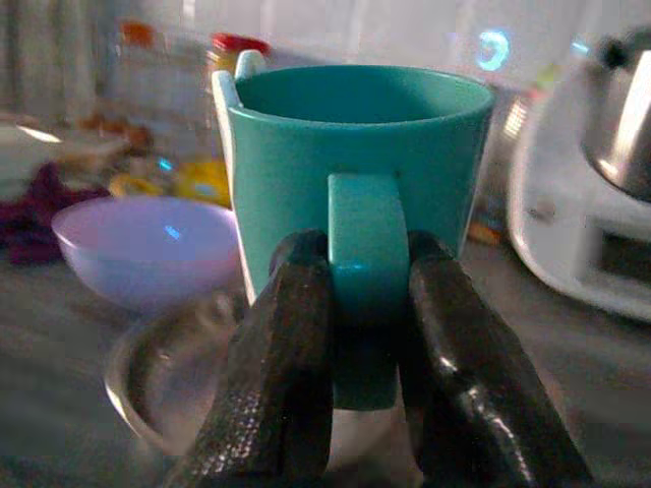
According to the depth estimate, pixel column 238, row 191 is 12 cm from the camera.
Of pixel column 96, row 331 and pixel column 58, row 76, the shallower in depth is pixel column 96, row 331.
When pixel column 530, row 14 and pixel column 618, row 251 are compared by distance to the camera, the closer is pixel column 618, row 251.
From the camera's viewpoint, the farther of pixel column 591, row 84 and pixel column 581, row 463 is pixel column 591, row 84.
